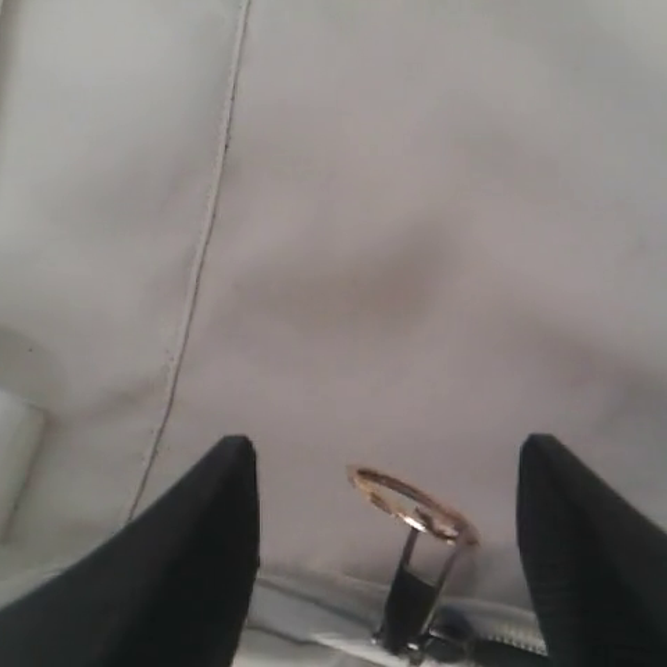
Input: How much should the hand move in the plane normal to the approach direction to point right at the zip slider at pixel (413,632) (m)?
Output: right by 0.01m; down by 0.08m
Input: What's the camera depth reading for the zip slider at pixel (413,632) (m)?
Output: 0.19m
